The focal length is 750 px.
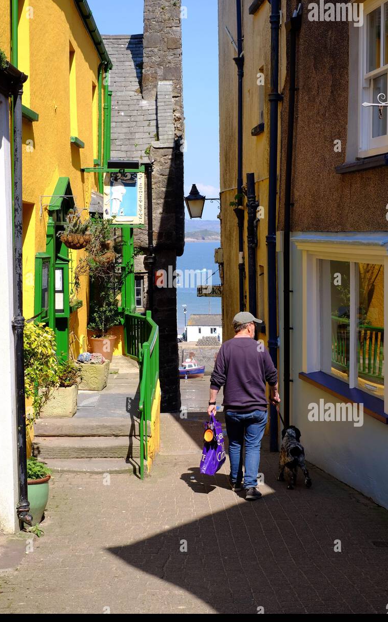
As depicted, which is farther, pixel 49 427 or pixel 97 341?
pixel 97 341

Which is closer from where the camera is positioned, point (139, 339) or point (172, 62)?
point (139, 339)

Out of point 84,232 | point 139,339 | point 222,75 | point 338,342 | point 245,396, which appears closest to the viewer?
point 245,396

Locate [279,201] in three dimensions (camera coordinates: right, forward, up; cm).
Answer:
(121, 1057, 155)

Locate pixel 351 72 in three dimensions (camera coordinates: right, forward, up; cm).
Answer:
(166, 787, 252)

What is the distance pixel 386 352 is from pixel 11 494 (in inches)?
141

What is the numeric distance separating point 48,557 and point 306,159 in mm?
5849

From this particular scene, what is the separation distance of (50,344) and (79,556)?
2.05 meters

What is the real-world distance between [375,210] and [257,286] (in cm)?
565

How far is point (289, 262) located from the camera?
10035 millimetres

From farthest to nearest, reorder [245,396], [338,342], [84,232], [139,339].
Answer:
[139,339] > [84,232] > [338,342] > [245,396]

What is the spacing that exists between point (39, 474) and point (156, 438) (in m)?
2.97

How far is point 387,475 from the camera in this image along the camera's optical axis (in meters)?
7.00

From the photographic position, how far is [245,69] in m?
13.9

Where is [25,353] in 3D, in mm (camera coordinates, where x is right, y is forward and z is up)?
(-1530, 6762, -386)

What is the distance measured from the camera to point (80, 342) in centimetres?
1302

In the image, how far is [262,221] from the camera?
39.1 feet

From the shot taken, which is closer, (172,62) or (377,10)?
(377,10)

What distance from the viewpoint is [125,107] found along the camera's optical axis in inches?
737

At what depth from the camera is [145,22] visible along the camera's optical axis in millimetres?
19660

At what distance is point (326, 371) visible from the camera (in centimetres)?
934

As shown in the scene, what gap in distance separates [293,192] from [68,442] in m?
4.34

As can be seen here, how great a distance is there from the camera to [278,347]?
10.5m
